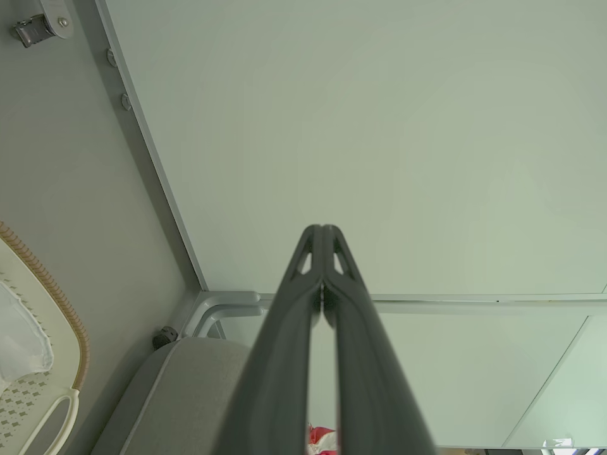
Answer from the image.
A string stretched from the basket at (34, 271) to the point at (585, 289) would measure 115.5cm.
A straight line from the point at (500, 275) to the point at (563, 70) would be 49.9cm long.
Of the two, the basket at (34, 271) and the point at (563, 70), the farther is the point at (563, 70).
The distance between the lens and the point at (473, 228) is 72.1cm.
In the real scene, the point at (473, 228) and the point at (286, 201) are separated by 45.4cm, point to point.
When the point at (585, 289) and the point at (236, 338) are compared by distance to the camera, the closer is the point at (585, 289).
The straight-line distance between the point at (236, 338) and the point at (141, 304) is 37.8cm.
